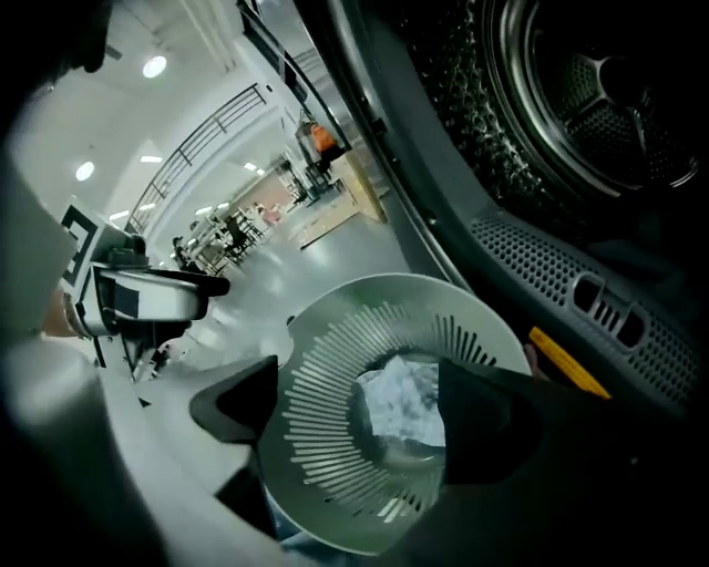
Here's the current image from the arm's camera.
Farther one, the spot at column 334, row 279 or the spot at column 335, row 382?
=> The spot at column 334, row 279
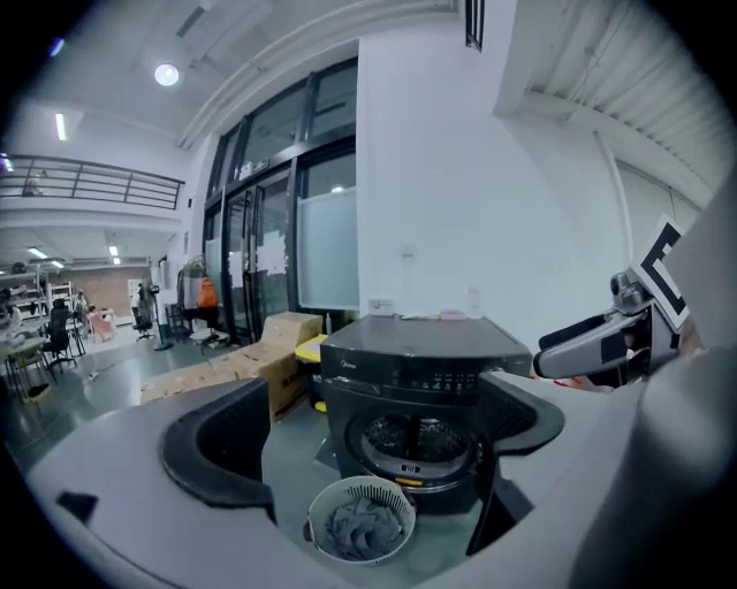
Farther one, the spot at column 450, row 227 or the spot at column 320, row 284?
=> The spot at column 320, row 284
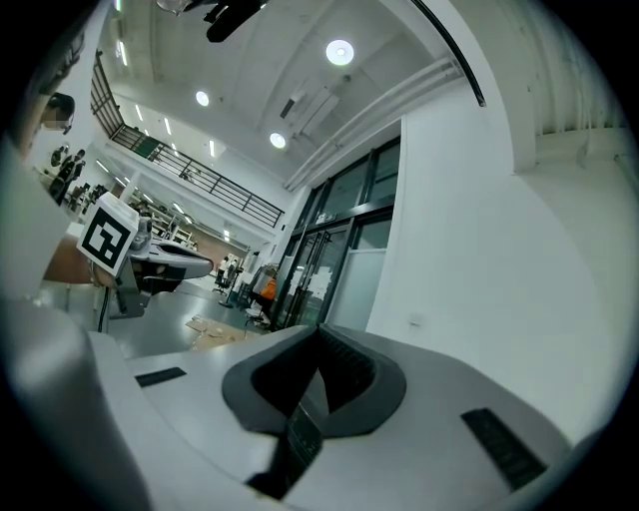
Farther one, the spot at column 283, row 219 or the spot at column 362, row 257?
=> The spot at column 283, row 219
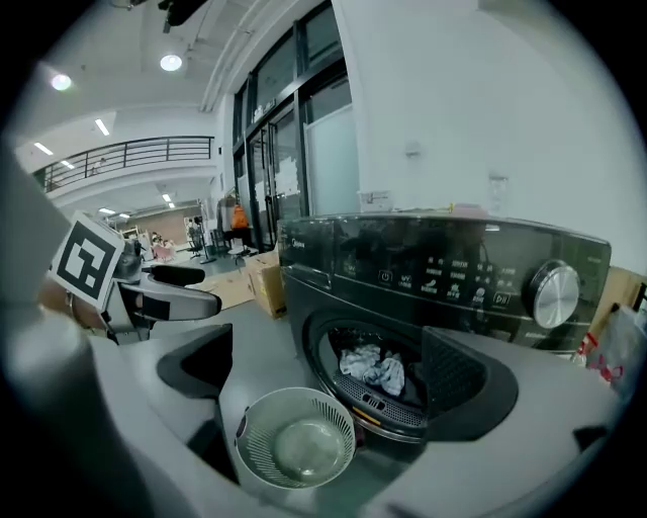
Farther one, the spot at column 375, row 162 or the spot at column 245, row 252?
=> The spot at column 245, row 252
